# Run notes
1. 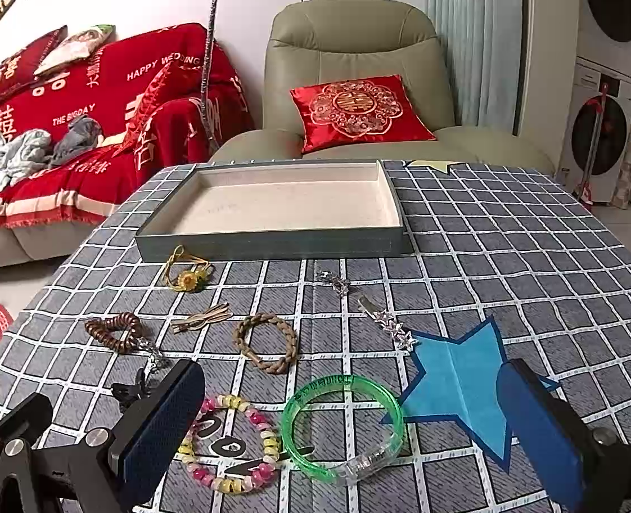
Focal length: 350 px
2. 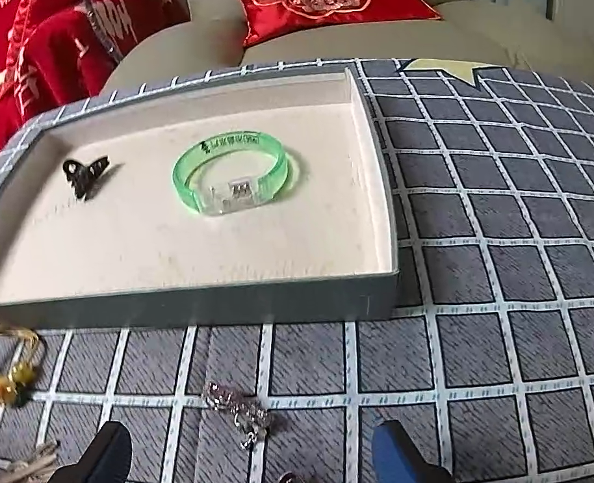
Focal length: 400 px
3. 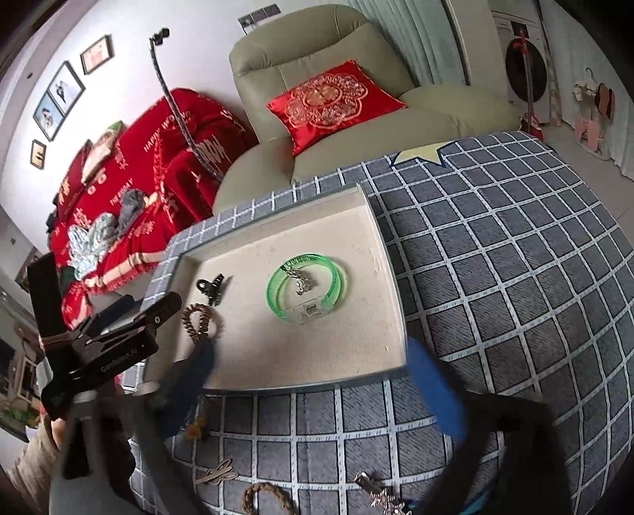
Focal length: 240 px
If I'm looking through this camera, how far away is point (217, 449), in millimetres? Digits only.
174
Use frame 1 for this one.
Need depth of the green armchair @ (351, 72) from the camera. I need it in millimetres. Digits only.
1212
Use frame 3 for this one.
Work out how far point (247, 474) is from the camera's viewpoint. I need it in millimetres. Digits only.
151
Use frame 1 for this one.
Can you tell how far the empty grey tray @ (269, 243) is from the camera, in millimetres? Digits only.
339
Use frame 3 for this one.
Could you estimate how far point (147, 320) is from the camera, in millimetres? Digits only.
157
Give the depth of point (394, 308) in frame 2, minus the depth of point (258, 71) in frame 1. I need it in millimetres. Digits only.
-1447
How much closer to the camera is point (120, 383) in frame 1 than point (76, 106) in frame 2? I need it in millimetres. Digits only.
195
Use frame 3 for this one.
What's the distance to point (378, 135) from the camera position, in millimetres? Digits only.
561
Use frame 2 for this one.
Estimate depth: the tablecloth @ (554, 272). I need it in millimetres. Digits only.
190
